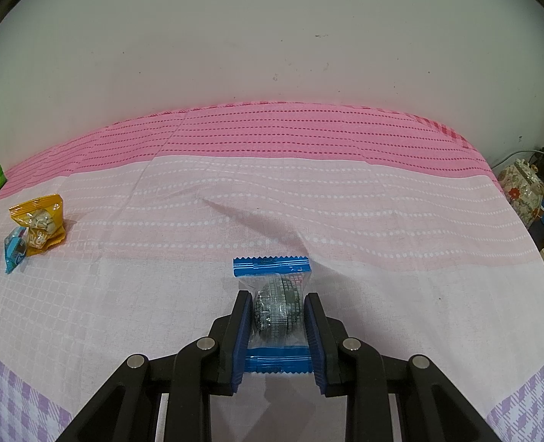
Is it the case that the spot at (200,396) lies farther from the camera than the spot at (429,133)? no
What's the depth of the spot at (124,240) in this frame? around 153 mm
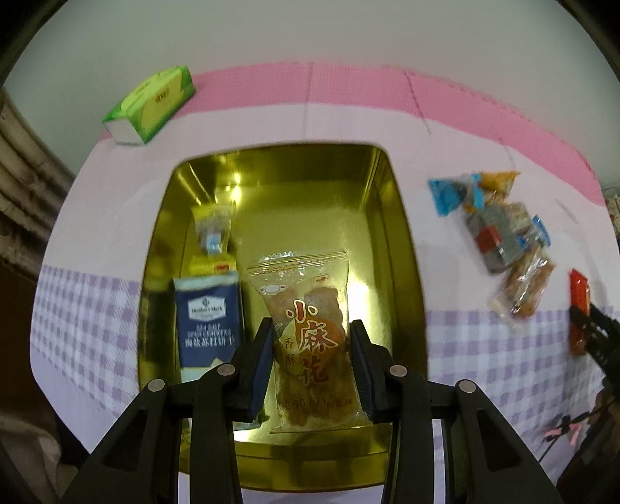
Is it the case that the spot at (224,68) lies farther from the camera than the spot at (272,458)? yes
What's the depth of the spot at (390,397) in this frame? around 68 mm
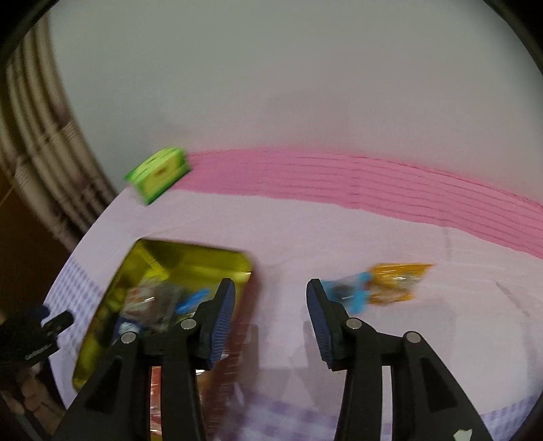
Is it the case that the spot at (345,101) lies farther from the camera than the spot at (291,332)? yes
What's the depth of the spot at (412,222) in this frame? around 235 mm
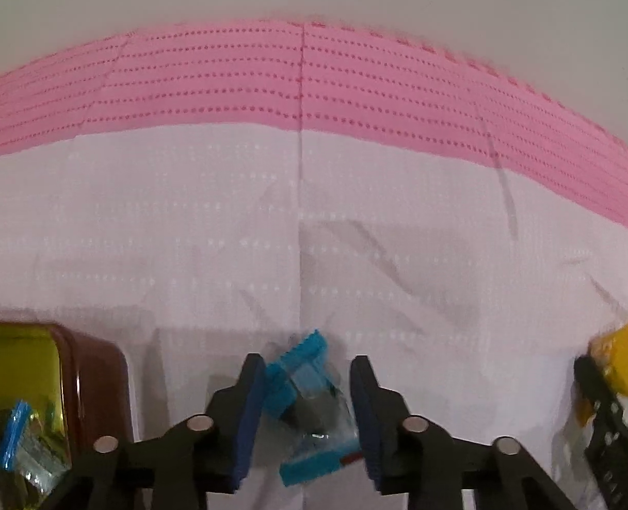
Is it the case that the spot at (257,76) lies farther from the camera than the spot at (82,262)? yes
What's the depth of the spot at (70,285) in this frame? around 126 mm
